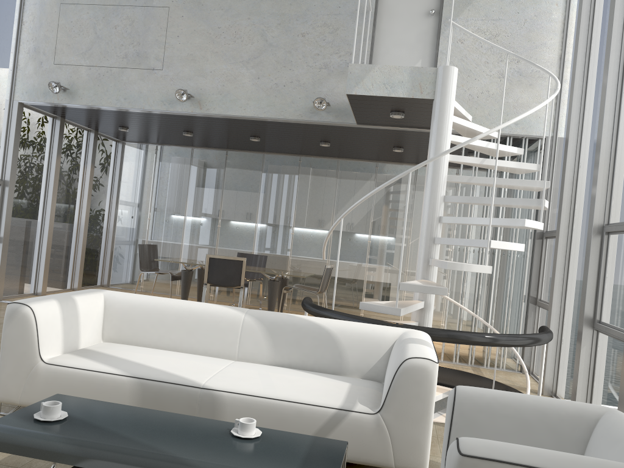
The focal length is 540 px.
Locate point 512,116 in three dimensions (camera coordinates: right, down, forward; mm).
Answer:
(2300, -1344, 6189)

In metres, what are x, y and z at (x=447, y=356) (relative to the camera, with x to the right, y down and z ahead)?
(1.66, 1.50, 6.63)

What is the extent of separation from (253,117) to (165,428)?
4.93 metres

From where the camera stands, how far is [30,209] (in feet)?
25.7

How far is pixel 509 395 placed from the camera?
2230 mm

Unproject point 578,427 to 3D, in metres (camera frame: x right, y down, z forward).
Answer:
(1.04, 0.76, 2.11)

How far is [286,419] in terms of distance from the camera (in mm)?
2966

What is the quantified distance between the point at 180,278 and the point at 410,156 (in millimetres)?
4003

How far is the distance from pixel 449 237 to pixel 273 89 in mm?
4000

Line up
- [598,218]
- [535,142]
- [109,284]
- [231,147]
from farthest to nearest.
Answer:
[109,284] > [231,147] > [535,142] > [598,218]

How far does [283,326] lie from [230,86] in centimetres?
399

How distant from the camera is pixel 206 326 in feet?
12.4

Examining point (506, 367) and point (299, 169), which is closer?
point (506, 367)

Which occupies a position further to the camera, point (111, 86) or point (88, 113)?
point (88, 113)

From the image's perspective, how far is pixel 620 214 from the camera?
13.4 ft

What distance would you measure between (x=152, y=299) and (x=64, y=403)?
4.92 ft

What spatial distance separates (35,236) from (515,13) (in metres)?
7.17

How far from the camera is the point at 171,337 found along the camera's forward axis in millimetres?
3814

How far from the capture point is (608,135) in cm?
431

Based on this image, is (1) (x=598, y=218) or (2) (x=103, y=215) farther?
(2) (x=103, y=215)

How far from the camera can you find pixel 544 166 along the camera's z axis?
20.1 feet

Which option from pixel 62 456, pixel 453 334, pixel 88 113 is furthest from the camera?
pixel 88 113

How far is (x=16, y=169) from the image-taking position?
732 cm
